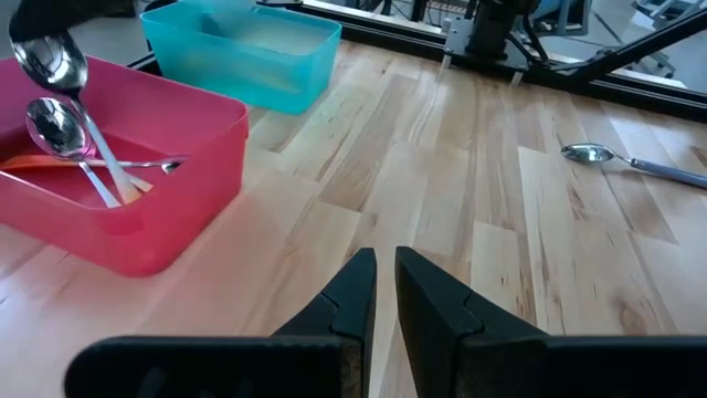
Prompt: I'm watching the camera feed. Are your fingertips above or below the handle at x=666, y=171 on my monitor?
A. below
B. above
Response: A. below

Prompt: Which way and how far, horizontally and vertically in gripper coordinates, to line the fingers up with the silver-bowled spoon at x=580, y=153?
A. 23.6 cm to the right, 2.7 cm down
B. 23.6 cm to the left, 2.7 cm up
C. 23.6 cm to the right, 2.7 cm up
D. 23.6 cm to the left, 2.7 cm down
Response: A. 23.6 cm to the right, 2.7 cm down

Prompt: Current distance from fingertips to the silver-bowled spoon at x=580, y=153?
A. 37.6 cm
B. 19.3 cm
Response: A. 37.6 cm

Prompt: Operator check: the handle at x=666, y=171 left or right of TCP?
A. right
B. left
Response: A. right

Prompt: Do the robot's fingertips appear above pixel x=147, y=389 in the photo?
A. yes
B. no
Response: A. yes

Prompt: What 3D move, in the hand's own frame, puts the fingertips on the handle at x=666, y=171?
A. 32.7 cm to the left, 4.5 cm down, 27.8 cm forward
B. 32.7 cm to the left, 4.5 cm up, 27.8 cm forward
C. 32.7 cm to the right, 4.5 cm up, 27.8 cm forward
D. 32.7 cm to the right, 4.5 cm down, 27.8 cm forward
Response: D. 32.7 cm to the right, 4.5 cm down, 27.8 cm forward

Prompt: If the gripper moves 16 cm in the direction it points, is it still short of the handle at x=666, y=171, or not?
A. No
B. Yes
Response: B. Yes

